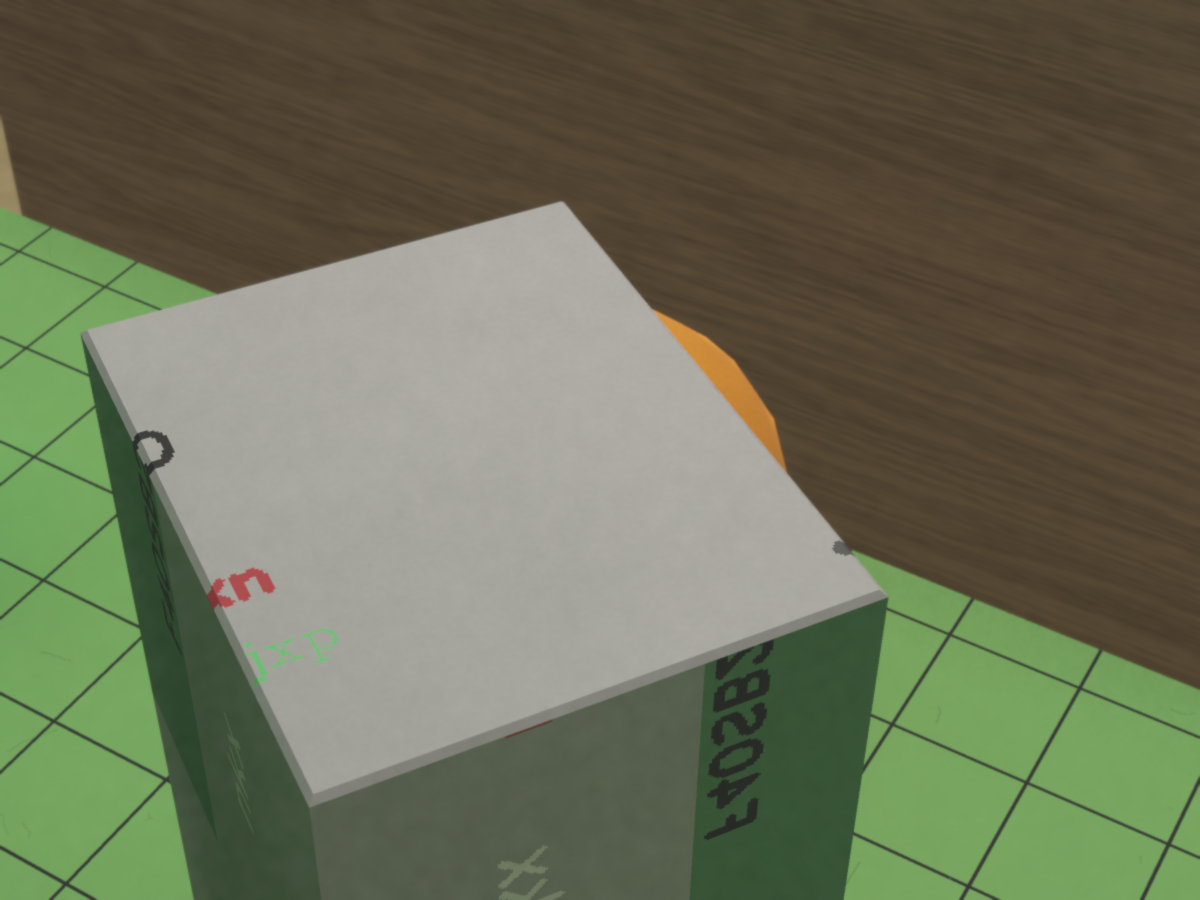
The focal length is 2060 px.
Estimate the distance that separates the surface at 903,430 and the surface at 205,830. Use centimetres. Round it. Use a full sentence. The straight-line distance between the surface at 903,430 and the surface at 205,830 is 33 cm.
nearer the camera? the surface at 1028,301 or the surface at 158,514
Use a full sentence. In this photo, of the surface at 1028,301 and the surface at 158,514, the one closer to the camera is the surface at 158,514.
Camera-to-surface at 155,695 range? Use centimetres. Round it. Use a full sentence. The distance from the camera to the surface at 155,695 is 30 cm.
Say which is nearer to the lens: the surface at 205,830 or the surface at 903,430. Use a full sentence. Weighing the surface at 205,830 against the surface at 903,430 for camera distance, the nearer is the surface at 205,830.
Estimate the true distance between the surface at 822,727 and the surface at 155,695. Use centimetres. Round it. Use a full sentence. From the surface at 822,727 to the surface at 155,695 it is 11 cm.
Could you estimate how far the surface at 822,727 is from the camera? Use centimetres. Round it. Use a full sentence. Relative to the camera, the surface at 822,727 sits at a depth of 24 cm.
